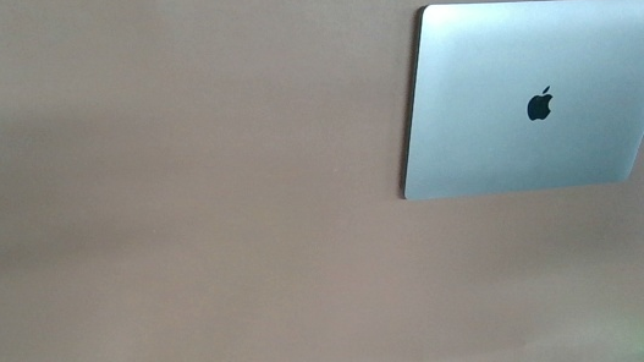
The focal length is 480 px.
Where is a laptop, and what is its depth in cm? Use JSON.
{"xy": [528, 88], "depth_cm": 53.2}
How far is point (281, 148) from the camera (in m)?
0.52
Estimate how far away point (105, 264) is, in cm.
55.3
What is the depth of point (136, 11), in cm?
44.5
